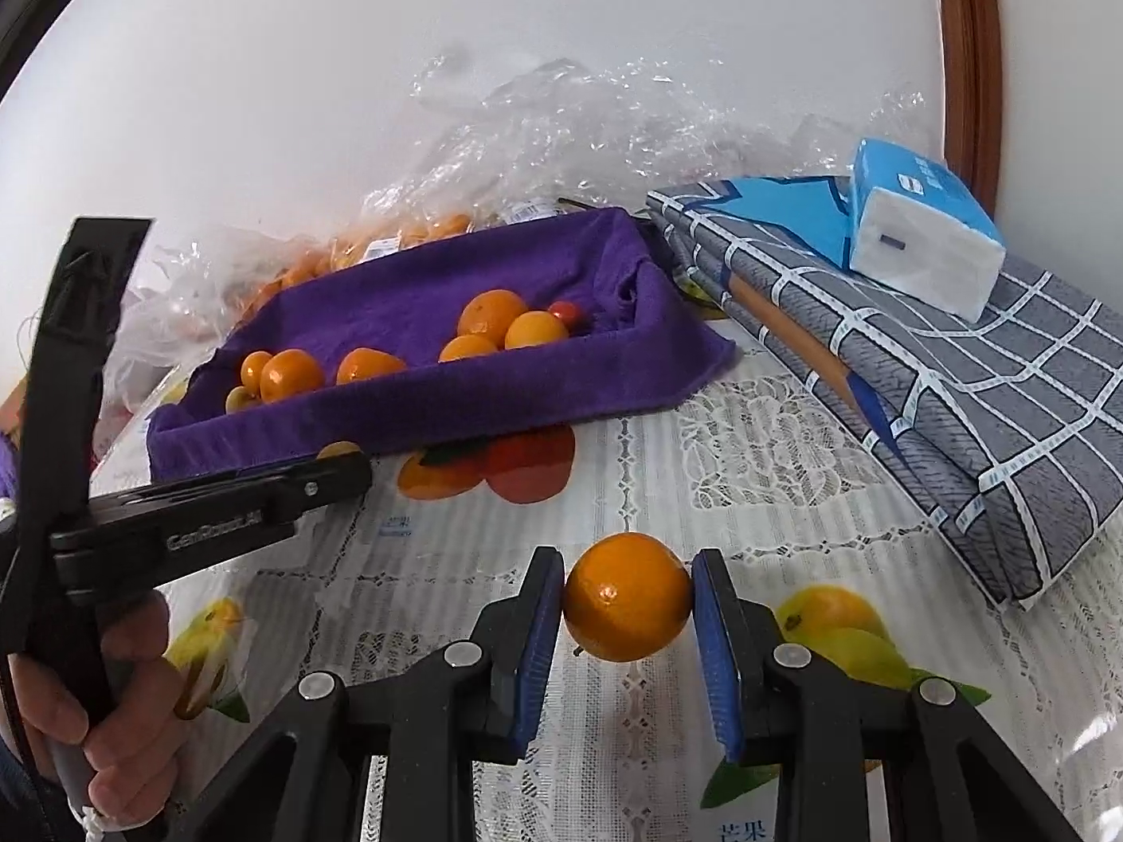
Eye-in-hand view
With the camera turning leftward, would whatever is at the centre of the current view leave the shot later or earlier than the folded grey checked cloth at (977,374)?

Later.

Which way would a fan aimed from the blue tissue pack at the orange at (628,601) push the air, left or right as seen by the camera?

Left.

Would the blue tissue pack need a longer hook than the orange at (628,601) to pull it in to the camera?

Yes.

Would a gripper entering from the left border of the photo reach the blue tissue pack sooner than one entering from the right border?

No.

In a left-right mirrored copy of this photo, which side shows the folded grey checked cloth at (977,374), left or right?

Left.

